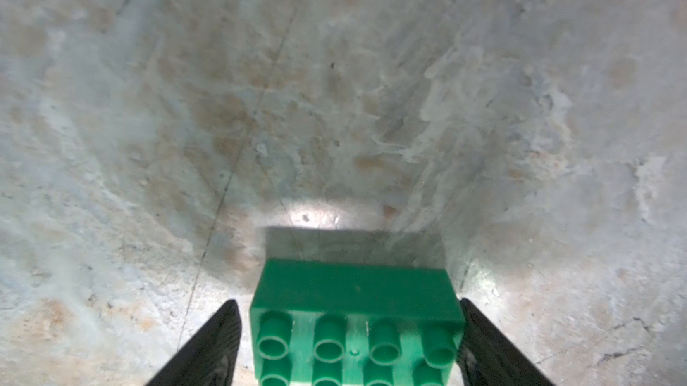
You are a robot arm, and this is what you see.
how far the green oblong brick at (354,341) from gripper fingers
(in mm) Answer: around 12 millimetres
